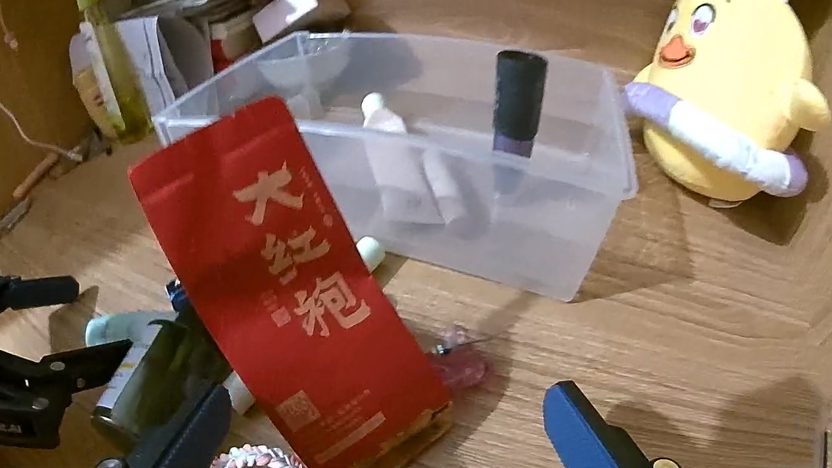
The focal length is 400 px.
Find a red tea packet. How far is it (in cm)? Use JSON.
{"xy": [248, 225], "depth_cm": 11.0}
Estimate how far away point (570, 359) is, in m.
0.161
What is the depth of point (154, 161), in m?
0.095
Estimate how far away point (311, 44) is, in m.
0.289
